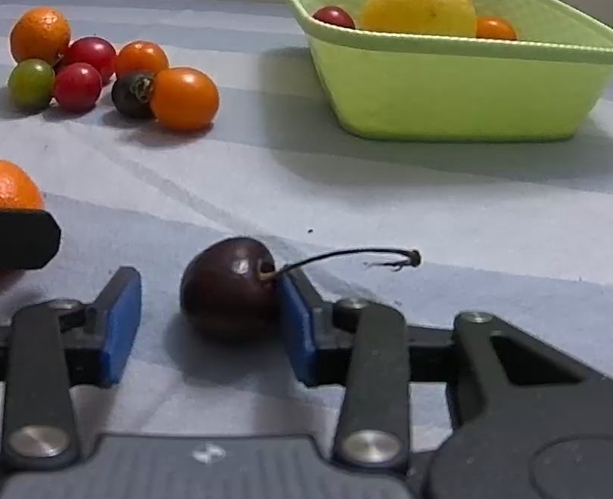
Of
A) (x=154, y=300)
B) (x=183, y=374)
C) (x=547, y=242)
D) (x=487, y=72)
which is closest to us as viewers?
(x=183, y=374)

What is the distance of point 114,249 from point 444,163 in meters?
0.141

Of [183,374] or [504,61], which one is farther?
[504,61]

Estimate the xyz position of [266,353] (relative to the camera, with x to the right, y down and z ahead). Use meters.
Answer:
(-0.010, 0.027, 0.147)

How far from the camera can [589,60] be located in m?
0.217

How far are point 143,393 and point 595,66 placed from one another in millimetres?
223

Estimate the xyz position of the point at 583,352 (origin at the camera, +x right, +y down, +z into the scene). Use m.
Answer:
(0.085, 0.034, 0.156)

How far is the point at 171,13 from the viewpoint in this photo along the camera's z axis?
440 mm

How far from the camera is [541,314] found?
0.552 ft

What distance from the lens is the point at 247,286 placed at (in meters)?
0.133

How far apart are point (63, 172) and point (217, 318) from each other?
12.5cm

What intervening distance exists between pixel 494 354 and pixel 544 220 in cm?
14.1

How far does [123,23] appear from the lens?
406 mm

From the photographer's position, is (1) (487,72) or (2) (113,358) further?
(1) (487,72)

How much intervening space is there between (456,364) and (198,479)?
50mm

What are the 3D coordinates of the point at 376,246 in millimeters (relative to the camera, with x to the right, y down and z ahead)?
(24, -1, 192)

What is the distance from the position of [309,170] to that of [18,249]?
12.3 centimetres

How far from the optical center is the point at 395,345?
3.47 inches

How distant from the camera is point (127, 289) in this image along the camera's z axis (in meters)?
0.119

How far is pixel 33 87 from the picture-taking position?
9.94 inches

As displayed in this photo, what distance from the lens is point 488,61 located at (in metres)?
0.213

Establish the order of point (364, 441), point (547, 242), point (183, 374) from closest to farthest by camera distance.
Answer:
point (364, 441), point (183, 374), point (547, 242)

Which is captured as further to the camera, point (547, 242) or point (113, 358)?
point (547, 242)
